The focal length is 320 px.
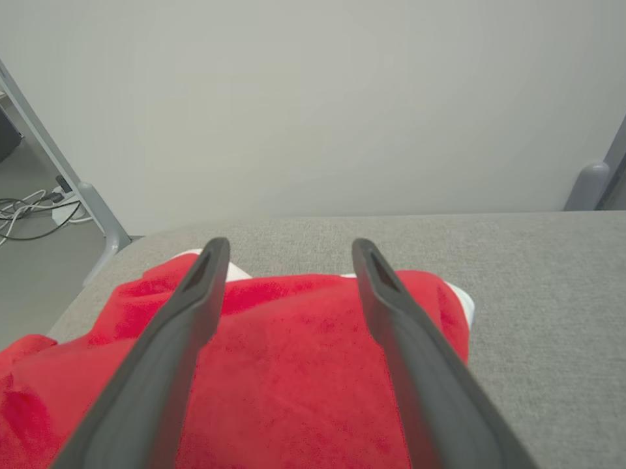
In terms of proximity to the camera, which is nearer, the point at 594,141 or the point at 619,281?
the point at 619,281

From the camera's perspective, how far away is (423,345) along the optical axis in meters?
0.068

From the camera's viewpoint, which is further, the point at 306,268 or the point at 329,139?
the point at 329,139

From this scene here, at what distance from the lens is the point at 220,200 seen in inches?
25.99

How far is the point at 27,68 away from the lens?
1.684 ft

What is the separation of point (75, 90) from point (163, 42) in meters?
0.217

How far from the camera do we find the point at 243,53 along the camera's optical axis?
0.451 metres

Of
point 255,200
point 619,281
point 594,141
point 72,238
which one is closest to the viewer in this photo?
point 619,281

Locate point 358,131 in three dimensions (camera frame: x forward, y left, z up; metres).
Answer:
(0.509, -0.073, 0.166)

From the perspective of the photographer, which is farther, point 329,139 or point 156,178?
point 156,178

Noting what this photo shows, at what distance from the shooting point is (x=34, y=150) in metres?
1.371

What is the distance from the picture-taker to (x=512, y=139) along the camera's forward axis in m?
0.479

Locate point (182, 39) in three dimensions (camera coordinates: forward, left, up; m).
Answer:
(0.449, 0.192, 0.289)

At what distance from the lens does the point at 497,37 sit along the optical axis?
0.393 metres

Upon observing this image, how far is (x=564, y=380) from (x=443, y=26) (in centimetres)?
40.9

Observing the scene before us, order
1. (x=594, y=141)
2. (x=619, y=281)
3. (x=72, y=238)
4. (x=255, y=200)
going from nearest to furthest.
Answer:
(x=619, y=281), (x=594, y=141), (x=255, y=200), (x=72, y=238)

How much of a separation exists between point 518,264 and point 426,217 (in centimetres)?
8.6

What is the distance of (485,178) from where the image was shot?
20.91 inches

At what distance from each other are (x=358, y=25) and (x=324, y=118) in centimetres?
13.7

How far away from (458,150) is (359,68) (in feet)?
0.664

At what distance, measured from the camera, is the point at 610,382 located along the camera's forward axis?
0.167 m

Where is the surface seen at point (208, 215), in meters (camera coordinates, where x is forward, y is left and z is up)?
(0.694, 0.231, 0.043)

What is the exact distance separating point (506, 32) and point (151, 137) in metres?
0.580
